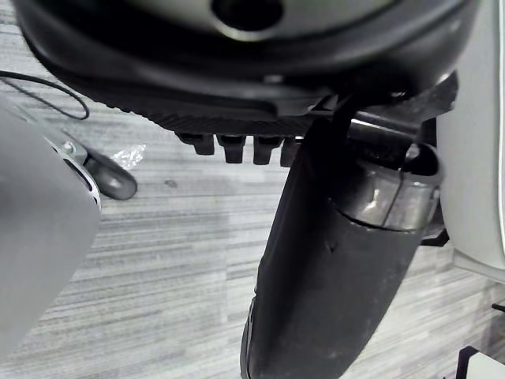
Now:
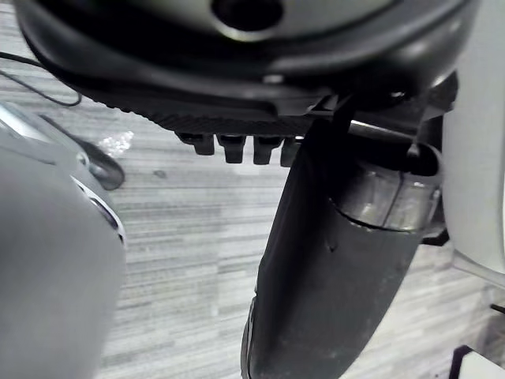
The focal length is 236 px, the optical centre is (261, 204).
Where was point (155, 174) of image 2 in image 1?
[166, 183]
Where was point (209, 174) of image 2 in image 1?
[217, 183]
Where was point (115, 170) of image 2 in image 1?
[128, 180]
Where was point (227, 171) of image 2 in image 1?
[234, 179]
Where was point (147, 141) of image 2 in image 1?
[159, 153]
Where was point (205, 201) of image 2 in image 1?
[213, 209]
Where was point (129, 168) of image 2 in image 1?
[141, 179]
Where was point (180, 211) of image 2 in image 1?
[190, 218]
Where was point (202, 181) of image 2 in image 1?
[210, 189]
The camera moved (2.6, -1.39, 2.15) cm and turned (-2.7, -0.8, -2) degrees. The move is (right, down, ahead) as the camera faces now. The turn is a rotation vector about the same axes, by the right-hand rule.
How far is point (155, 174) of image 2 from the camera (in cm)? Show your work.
In image 1: (166, 183)
Lens distortion: small
With the camera's turn undone = (166, 183) rotated by (2.7, 0.8, 2) degrees = (170, 169)
Disparity in x = 170 - 155 = 15 px
Pixels from centre = 170 - 261 = -91 px
Depth = (focal length × move right - pixels from centre × move ahead) / disparity = (236 × 2.6 - (-91) × 2.15) / 15 = (613.6 - (-195.65)) / 15 = 809.25 / 15 = 54.0 cm
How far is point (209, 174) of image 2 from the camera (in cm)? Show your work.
In image 1: (217, 183)
Lens distortion: small
With the camera's turn undone = (217, 183) rotated by (2.7, 0.8, 2) degrees = (221, 170)
Disparity in x = 221 - 209 = 12 px
Pixels from centre = 221 - 261 = -40 px
Depth = (focal length × move right - pixels from centre × move ahead) / disparity = (236 × 2.6 - (-40) × 2.15) / 12 = (613.6 - (-86)) / 12 = 699.6 / 12 = 58.3 cm
